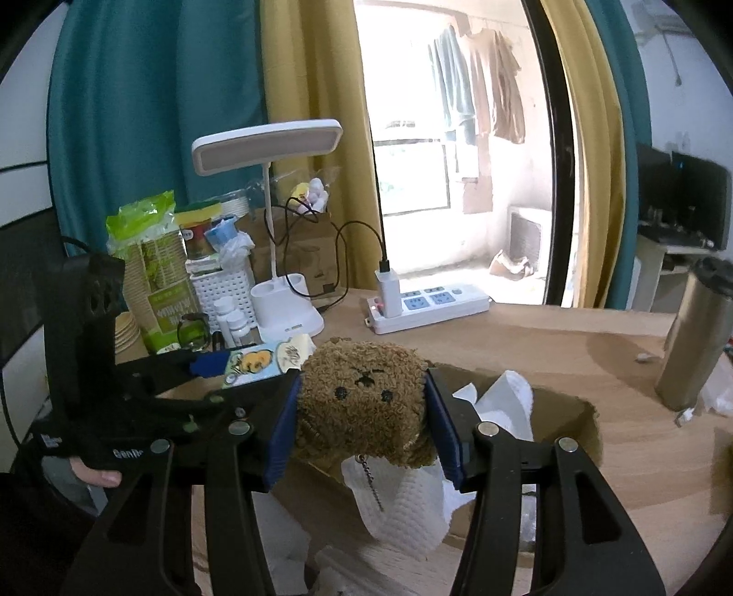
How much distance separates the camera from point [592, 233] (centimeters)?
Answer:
Somewhere near 64.1 centimeters.
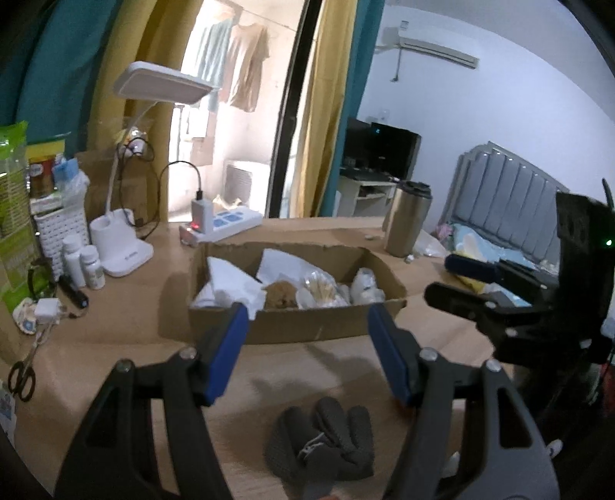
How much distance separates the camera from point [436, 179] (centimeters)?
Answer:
Somewhere near 190.8 centimeters.
